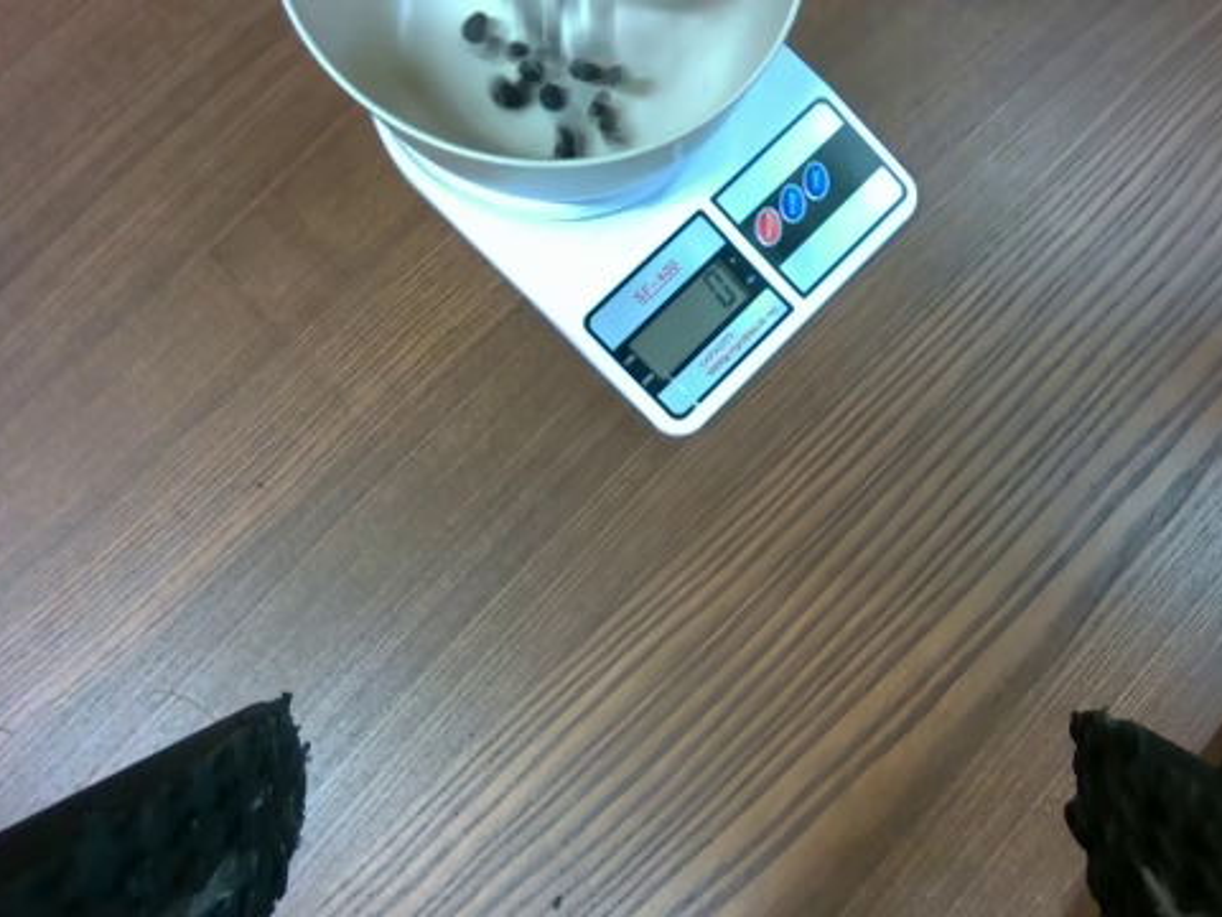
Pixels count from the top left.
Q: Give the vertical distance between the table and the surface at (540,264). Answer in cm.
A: 2.4 centimeters
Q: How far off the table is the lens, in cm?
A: 33.9 centimeters
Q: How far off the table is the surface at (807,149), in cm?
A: 2.2 centimeters
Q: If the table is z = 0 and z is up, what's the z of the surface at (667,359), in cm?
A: 2.0 centimeters
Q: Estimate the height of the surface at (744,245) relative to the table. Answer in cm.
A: 2.1 centimeters
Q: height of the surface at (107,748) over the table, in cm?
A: 0.0 centimeters
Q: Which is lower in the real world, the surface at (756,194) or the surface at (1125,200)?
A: The surface at (1125,200)
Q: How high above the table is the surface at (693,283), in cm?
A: 2.1 centimeters
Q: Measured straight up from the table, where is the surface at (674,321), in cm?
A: 2.1 centimeters
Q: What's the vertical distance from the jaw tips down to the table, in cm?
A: 24.1 centimeters
